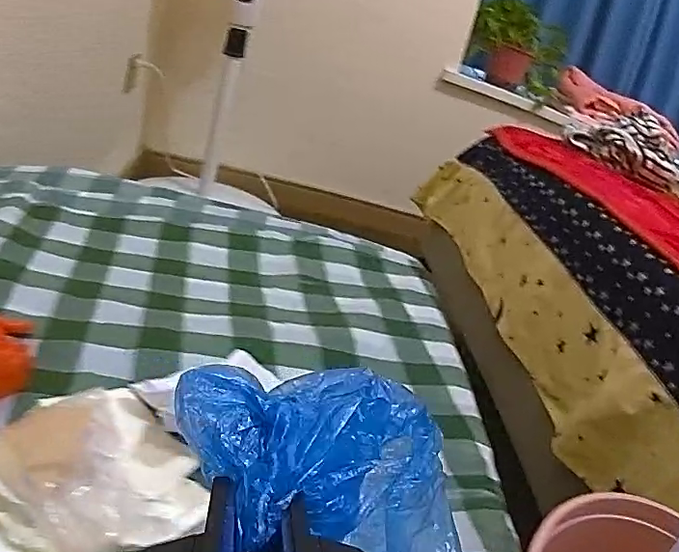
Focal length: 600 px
> Can you tell me whether the point at (194, 104) or the point at (420, 197) is closer to the camera?
It looks like the point at (420, 197) is nearer.
> the point at (143, 109) vs the point at (209, 291), which is further away
The point at (143, 109) sits farther back.
> what depth is the point at (632, 204) at
Measure in centimetres. Roughly is fine.
Roughly 72cm.
> Estimate the distance from the camera to the point at (194, 407). Measure in centimetres. Roughly is fine.
I'd say 12cm.
